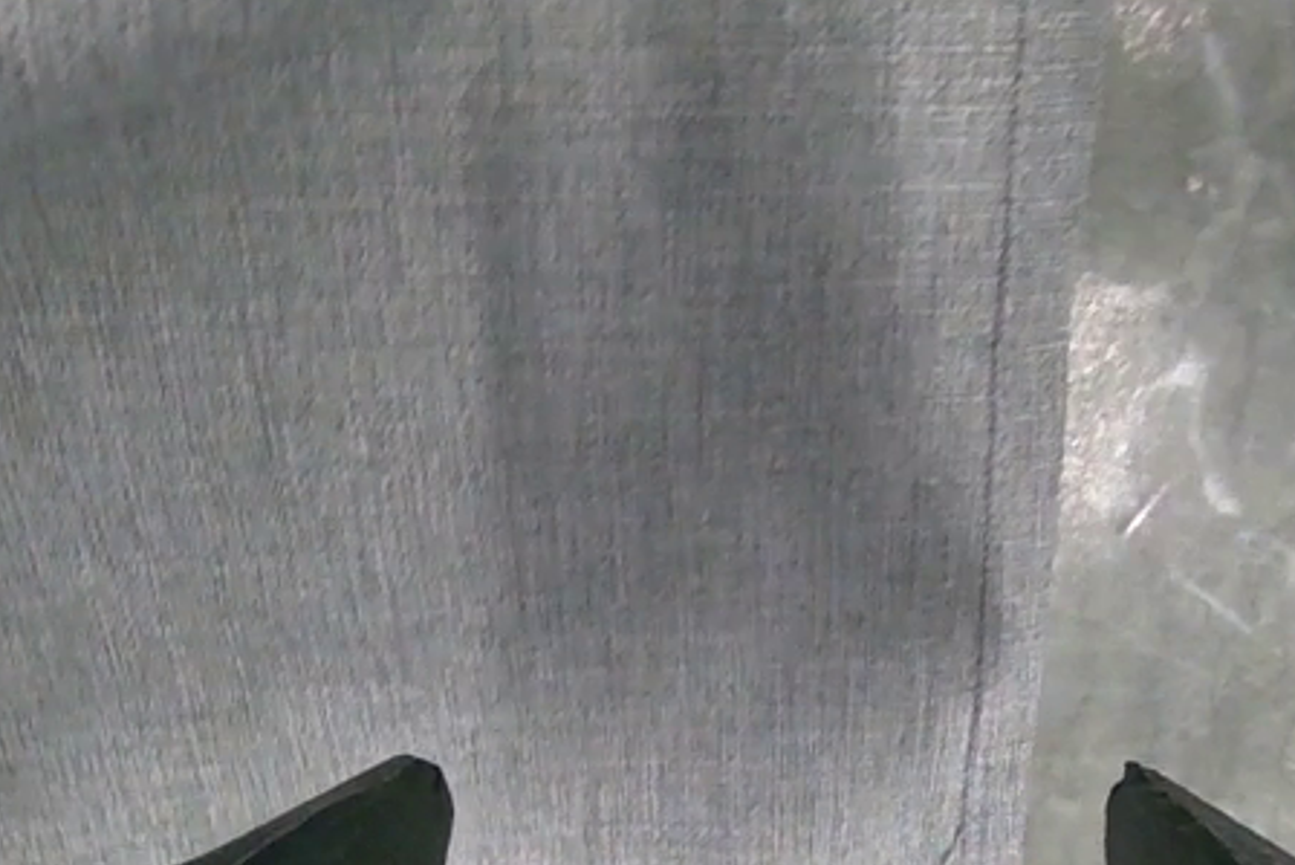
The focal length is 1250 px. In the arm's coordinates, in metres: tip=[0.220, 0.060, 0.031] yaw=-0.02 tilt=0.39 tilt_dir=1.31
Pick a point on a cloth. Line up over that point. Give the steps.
Cloth: pixel (339, 334)
Going straight down, the gripper lands at: (764, 652)
Error right in the picture: about -0.049 m
Error up in the picture: about 0.046 m
Picture right, in the arm's axes = (cos(yaw), sin(yaw)) = (cos(-0.02), sin(-0.02)) = (1.000, -0.020)
Picture up, in the arm's axes = (-sin(yaw), cos(yaw)) = (0.020, 1.000)
Move = error right * picture right + error up * picture up = -0.049 * (1.000, -0.020) + 0.046 * (0.020, 1.000) = (-0.048, 0.047) m
New position = tip + move = (0.220, 0.060) + (-0.048, 0.047) = (0.172, 0.107) m
Length of the move = sqrt((-0.048)^2 + 0.047^2) = 0.067 m
Lined up before the move (within 0.02 m)? 0.067 >= 0.02, so no
